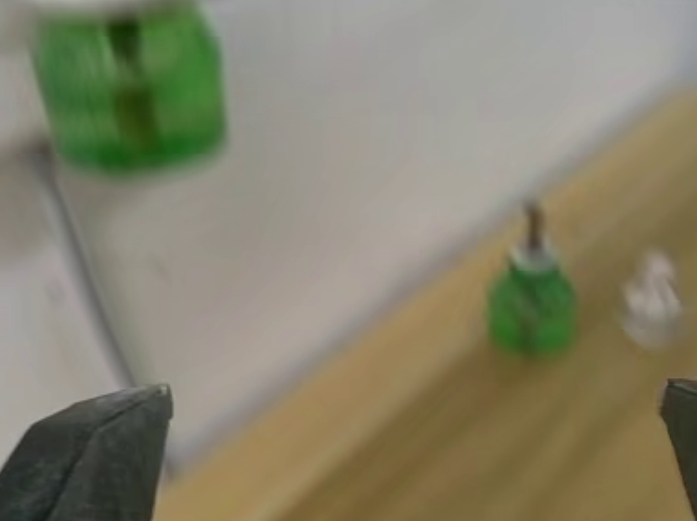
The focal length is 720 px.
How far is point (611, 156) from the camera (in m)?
0.503
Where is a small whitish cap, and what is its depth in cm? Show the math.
Location: (652, 298)
Edges: (624, 298), (679, 298)
Span in pixels = 679 − 624 = 55 px
True span ≈ 2.6 cm
Distance from the camera = focal length × true span ÷ span in pixels = 720 × 2.6 ÷ 55 = 34.0 cm
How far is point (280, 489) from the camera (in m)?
0.317
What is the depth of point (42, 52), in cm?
15.0
